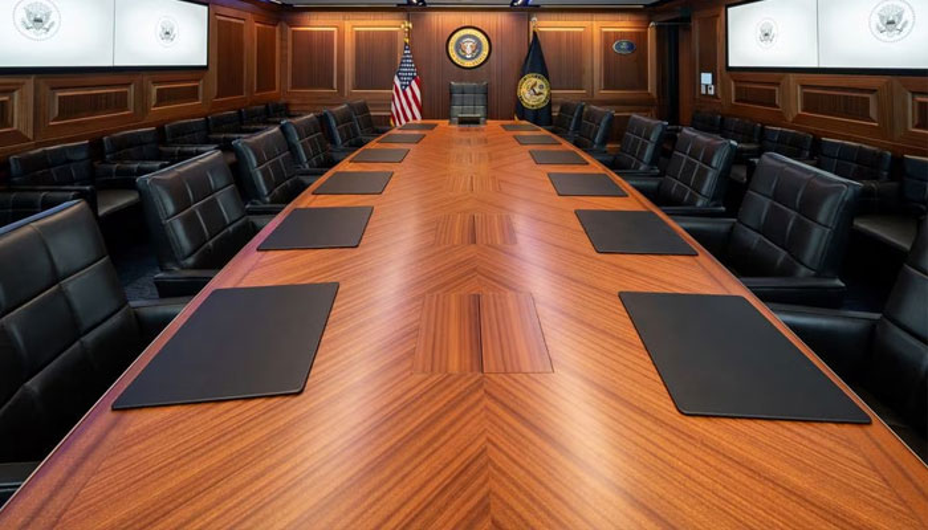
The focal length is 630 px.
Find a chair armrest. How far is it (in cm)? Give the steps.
Location: (797, 290)
Edge pixels: (741, 282), (843, 294)
Apparent span = √((843 - 741)² + (294 - 282)²) = 103 px
Real span ≈ 33.9 cm
Depth = focal length × real span / apparent span = 630 × 33.9 / 103 = 207.3 cm
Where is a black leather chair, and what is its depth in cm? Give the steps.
Location: (785, 232)
Edge pixels: (713, 255), (853, 211)
Apparent span = √((853 - 713)² + (255 - 211)²) = 147 px
Real span ≈ 52.2 cm
Depth = focal length × real span / apparent span = 630 × 52.2 / 147 = 223.7 cm
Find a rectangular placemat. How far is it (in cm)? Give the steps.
Location: (733, 359)
Edge pixels: (619, 296), (869, 420)
Apparent span = √((869 - 619)² + (420 - 296)²) = 279 px
Real span ≈ 61.2 cm
Depth = focal length × real span / apparent span = 630 × 61.2 / 279 = 138.2 cm
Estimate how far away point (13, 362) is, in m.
1.440
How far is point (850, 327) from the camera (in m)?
1.789
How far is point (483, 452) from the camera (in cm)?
114.3
